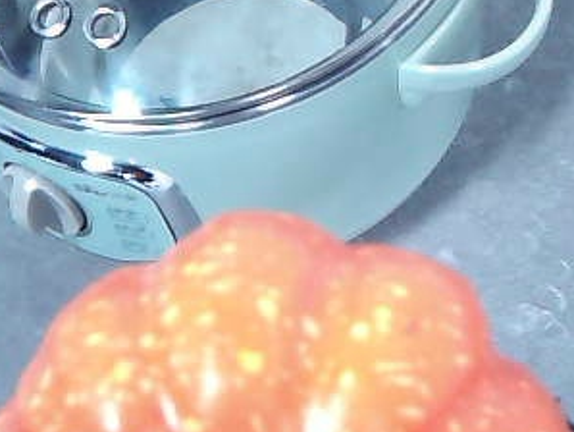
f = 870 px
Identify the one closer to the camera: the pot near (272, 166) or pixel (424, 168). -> Between the pot near (272, 166) and pixel (424, 168), the lens is nearest to the pot near (272, 166).
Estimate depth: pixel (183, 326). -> In camera coordinates, pixel (183, 326) has a depth of 9.2 cm.
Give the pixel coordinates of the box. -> I don't see any box in this image.
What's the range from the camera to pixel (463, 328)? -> Pixel (463, 328) appears at a camera distance of 10.0 cm.
